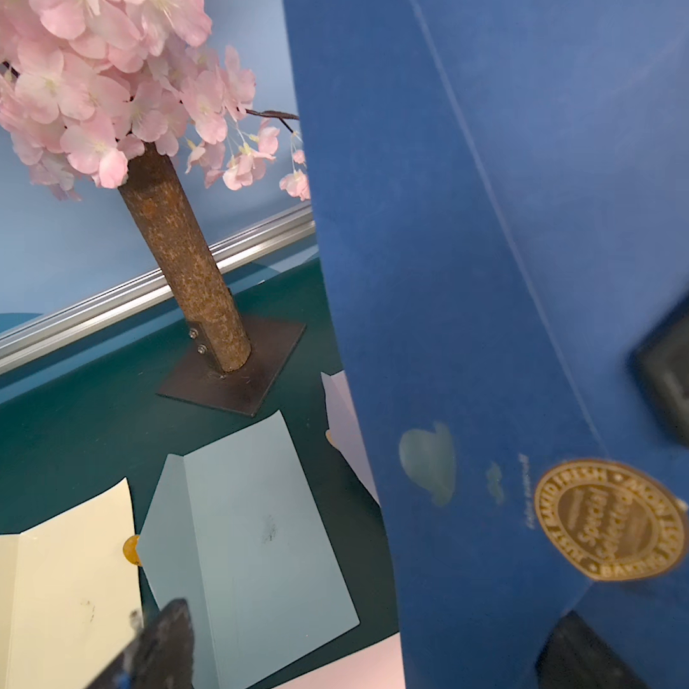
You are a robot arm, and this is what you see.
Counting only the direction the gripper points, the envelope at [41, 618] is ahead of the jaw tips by 16.6 cm.
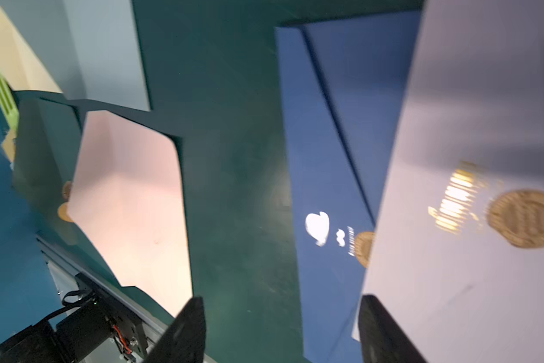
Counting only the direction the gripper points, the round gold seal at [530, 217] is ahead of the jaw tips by 3.1 cm.
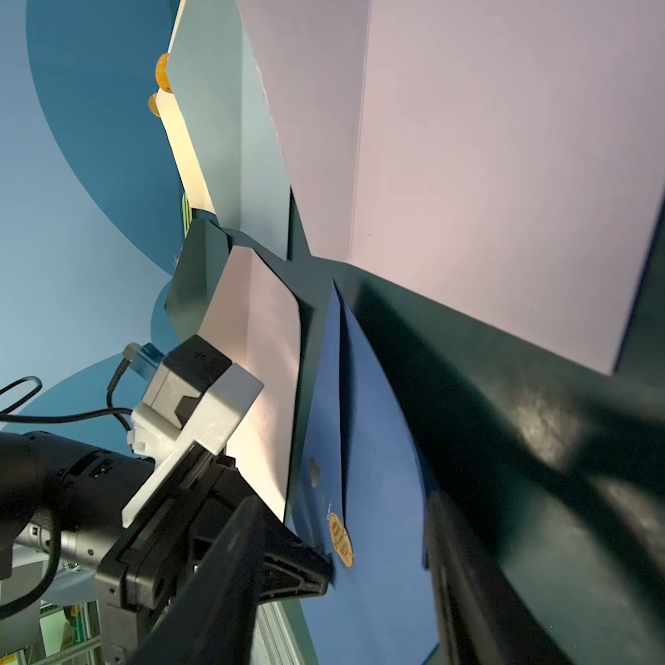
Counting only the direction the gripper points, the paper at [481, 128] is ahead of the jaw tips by 4.8 cm.
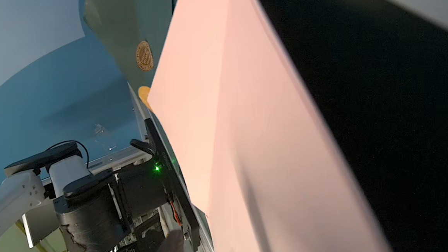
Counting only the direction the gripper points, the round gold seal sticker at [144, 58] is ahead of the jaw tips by 18.5 cm.
